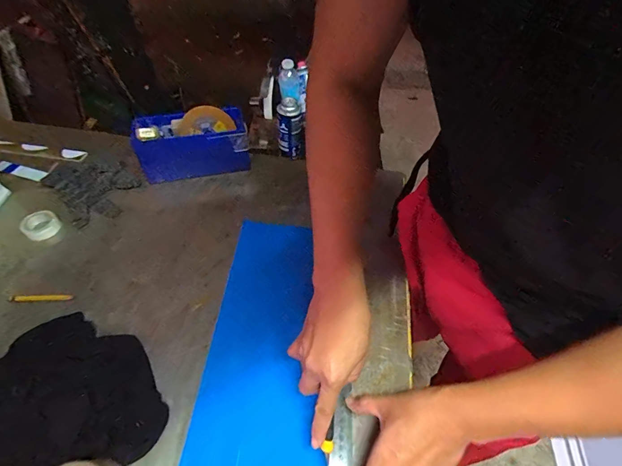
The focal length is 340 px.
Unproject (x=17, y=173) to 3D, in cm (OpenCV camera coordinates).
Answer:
(-58.5, -11.8, 67.5)

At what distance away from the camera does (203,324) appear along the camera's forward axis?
0.511 metres

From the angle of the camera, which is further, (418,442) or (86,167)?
(86,167)

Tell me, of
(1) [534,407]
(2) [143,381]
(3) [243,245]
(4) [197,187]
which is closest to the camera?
(1) [534,407]

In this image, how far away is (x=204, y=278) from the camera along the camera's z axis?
0.563 metres

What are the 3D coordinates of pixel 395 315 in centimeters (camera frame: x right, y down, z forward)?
(13.4, 13.0, 53.2)

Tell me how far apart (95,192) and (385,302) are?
0.573 meters

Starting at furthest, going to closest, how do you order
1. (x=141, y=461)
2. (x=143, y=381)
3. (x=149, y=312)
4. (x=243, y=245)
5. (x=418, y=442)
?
1. (x=243, y=245)
2. (x=149, y=312)
3. (x=143, y=381)
4. (x=141, y=461)
5. (x=418, y=442)

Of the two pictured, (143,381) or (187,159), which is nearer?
(143,381)

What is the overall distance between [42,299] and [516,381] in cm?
63.2

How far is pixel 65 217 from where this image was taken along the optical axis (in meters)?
0.611

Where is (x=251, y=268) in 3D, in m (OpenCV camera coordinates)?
(-0.101, 0.059, 0.570)

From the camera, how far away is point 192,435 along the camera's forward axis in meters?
0.418

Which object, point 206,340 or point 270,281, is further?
point 270,281

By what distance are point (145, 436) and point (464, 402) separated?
0.372 m

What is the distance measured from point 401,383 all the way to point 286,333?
18.0cm

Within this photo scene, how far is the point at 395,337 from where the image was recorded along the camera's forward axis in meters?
0.510

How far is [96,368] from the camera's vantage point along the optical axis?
17.69 inches

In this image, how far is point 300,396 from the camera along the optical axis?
466 millimetres

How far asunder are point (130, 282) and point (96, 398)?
179mm

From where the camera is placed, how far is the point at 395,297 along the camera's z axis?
21.68 inches

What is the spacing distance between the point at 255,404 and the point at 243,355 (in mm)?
67

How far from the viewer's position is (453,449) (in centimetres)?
33.9
